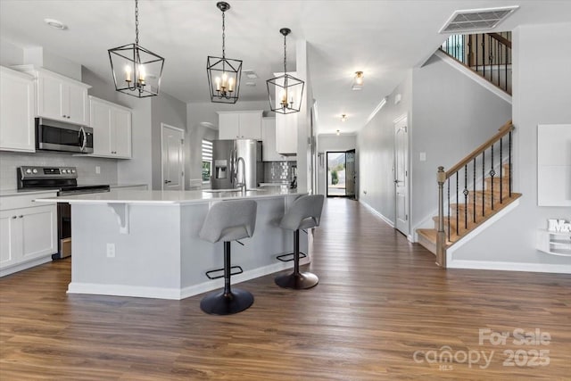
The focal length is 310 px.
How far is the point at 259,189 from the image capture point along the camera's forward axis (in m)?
4.02

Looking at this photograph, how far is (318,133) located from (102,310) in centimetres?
1068

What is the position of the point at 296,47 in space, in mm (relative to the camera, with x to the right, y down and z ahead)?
(139, -1781, 3854)

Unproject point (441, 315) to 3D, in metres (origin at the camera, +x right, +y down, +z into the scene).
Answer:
(1.22, 0.98, 2.41)

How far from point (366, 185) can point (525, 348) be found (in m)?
8.47

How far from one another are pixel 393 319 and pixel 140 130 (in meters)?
5.26

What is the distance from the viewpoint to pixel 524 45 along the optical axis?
138 inches

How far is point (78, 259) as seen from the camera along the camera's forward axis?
2928mm

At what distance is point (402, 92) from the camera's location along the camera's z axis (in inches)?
210

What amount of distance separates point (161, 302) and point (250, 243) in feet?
3.37

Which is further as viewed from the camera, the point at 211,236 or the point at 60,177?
the point at 60,177

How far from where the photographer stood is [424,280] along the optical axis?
322 centimetres

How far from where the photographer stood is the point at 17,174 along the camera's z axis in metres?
3.89

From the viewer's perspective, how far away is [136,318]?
238 centimetres

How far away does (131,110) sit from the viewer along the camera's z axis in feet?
18.6

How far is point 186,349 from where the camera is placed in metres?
1.97

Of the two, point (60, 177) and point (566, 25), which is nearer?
point (566, 25)

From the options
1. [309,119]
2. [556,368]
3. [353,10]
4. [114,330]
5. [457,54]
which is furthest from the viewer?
[457,54]

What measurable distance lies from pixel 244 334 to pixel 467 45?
592 cm

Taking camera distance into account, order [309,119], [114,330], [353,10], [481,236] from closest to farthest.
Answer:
[114,330]
[353,10]
[481,236]
[309,119]

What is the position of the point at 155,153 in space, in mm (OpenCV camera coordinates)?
(-2441, -688, 5809)

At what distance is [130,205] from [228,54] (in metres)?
2.50
